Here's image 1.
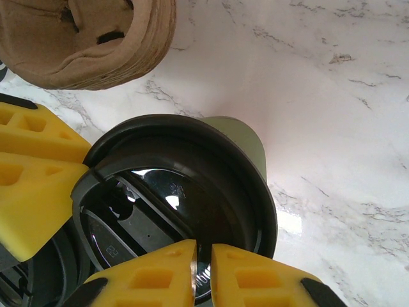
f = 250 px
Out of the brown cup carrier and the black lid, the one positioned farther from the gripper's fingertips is the brown cup carrier.
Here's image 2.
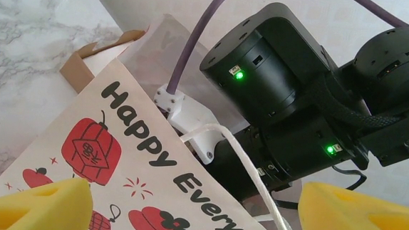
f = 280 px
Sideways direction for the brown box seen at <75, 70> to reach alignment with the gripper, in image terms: right.
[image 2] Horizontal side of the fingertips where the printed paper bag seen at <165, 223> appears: left
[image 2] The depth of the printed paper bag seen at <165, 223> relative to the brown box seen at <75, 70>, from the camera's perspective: closer.
